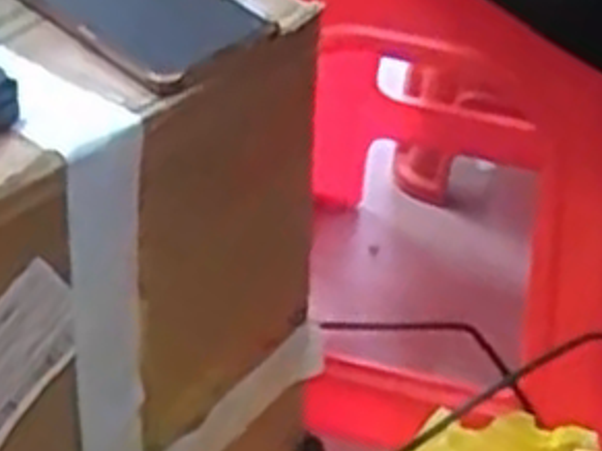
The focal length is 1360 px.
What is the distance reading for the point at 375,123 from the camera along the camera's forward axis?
126.2cm

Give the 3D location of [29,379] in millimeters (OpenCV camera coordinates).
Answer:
(-126, 72, 647)

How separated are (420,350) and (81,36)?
0.38 m

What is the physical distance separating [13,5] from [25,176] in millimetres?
148

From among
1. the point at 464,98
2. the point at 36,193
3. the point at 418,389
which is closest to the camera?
the point at 36,193

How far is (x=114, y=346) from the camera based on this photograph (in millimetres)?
683

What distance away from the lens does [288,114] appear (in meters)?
0.73

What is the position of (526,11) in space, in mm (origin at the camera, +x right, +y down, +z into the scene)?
(126, -120, 754)

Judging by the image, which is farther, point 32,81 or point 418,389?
point 418,389

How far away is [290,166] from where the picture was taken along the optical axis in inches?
29.71

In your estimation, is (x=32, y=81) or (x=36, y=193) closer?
(x=36, y=193)

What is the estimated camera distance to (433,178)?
4.331ft

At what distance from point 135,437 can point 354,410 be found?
10.74 inches

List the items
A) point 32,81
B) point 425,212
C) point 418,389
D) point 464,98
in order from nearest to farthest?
1. point 32,81
2. point 418,389
3. point 464,98
4. point 425,212

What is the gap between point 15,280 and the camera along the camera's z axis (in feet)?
2.00

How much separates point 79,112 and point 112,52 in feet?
0.16

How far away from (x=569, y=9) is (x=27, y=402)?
35.0 cm

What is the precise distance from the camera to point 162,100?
24.90 inches

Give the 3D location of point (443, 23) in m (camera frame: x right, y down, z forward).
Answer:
(0.084, -0.118, 0.796)

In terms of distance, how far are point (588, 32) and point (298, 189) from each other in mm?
184

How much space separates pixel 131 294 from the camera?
2.192 ft

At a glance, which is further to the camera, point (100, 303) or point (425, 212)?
point (425, 212)

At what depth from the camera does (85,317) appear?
0.65 meters
